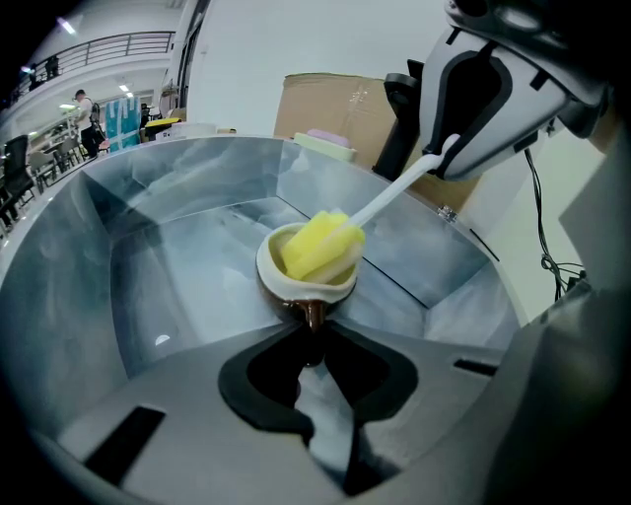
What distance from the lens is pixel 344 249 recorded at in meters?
0.12

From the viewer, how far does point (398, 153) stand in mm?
193

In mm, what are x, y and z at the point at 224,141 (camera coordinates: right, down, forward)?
(-143, -173, 183)

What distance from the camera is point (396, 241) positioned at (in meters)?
0.21

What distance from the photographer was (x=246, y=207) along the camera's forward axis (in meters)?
0.28

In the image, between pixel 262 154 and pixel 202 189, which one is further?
pixel 262 154

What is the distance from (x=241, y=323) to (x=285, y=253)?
8.4cm

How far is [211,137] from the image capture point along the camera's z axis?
0.537 feet

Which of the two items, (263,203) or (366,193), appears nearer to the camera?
(366,193)

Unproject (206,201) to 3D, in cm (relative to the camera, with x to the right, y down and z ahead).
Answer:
(-19.3, -8.7, 22.4)

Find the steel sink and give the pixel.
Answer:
[129, 267]

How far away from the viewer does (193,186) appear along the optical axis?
0.19 meters

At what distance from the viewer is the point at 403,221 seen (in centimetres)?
19.3

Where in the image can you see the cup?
[304, 285]

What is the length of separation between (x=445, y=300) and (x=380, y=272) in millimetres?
119

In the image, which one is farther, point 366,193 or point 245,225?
point 245,225

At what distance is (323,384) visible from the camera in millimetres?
110

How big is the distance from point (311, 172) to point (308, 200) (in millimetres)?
58

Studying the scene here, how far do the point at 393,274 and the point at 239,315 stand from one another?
0.24 metres
